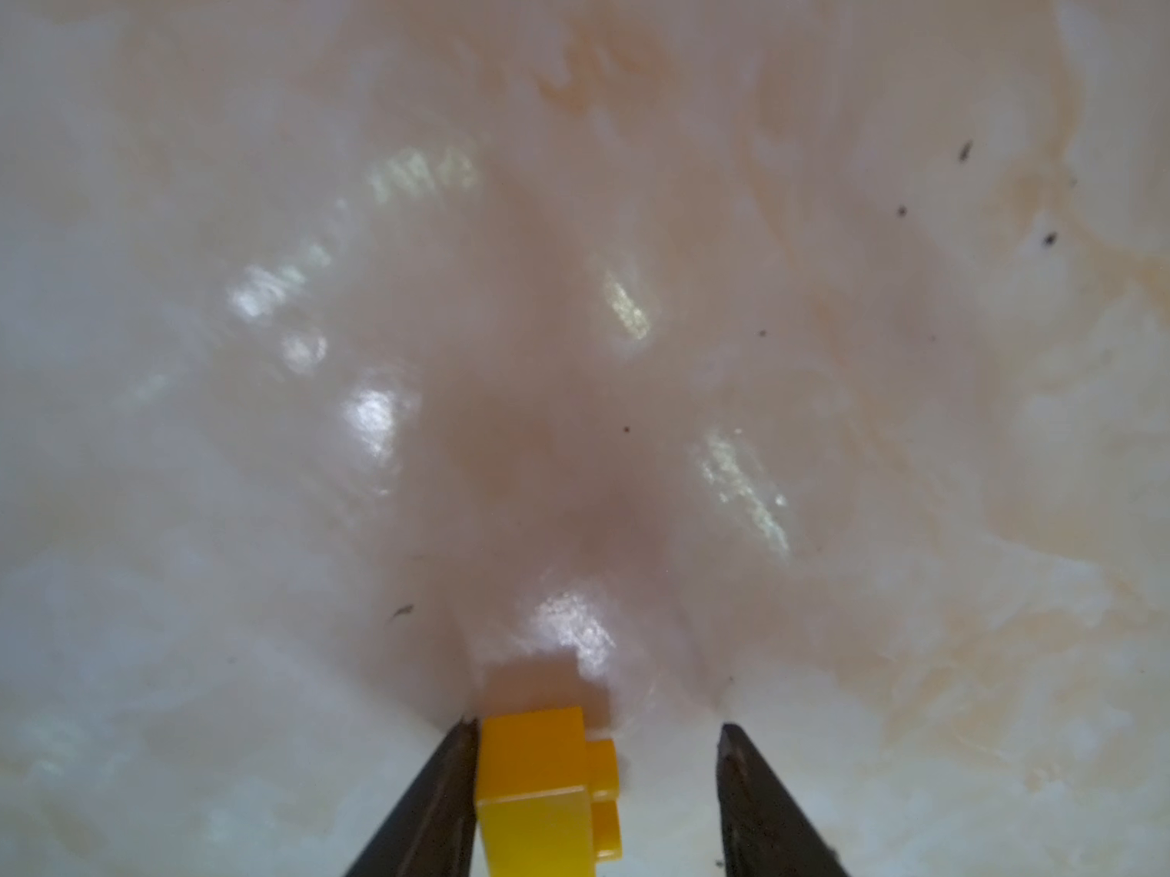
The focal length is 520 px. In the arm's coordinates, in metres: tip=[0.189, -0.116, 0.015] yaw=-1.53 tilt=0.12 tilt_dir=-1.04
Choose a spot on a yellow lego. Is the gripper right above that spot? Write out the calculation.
Yellow lego: pixel (547, 776)
Spot straight below the gripper: (592, 749)
Error right in the picture ≈ -0.008 m
Error up in the picture ≈ 0.002 m
Picture right, in the arm's axes = (cos(yaw), sin(yaw)) = (cos(-1.53), sin(-1.53)) = (0.041, -0.999)
Picture up, in the arm's axes = (-sin(yaw), cos(yaw)) = (0.999, 0.041)
Move = error right * picture right + error up * picture up = -0.008 * (0.041, -0.999) + 0.002 * (0.999, 0.041) = (0.002, 0.008) m
Target = tip + move = (0.189, -0.116) + (0.002, 0.008) = (0.191, -0.108) m
Distance to move = sqrt(0.002^2 + 0.008^2) = 0.008 m
Lined up (within 0.02 m)? 0.008 < 0.02, so yes
